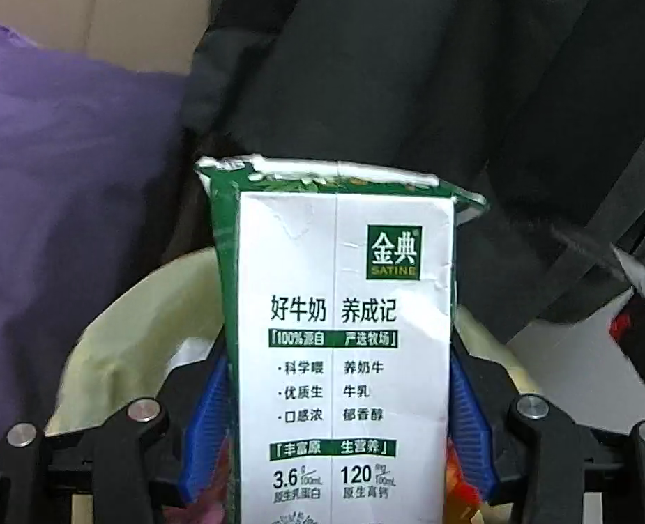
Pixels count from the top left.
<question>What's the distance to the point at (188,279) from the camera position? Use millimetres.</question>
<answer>161 mm.</answer>
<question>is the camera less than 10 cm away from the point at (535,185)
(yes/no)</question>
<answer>No.</answer>
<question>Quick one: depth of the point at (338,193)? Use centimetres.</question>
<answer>10.2 cm.</answer>
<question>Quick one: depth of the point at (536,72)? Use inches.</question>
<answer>11.7 in.</answer>
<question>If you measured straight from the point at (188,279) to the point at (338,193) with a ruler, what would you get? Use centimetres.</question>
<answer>8.5 cm.</answer>
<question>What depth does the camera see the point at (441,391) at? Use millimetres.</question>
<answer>98 mm.</answer>
